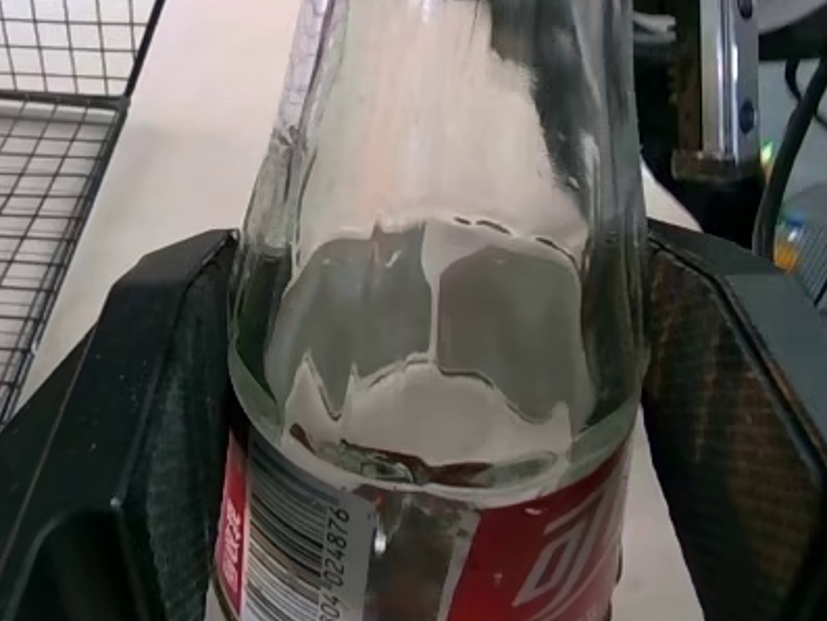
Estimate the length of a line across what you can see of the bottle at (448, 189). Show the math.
Physical size ≈ 3.7 cm
Edges: (260, 177), (640, 202)
Size in the image = √((640 − 260)² + (202 − 177)²) = 381 px
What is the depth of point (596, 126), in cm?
7.6
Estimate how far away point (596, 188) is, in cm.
7.6
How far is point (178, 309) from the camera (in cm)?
7.7
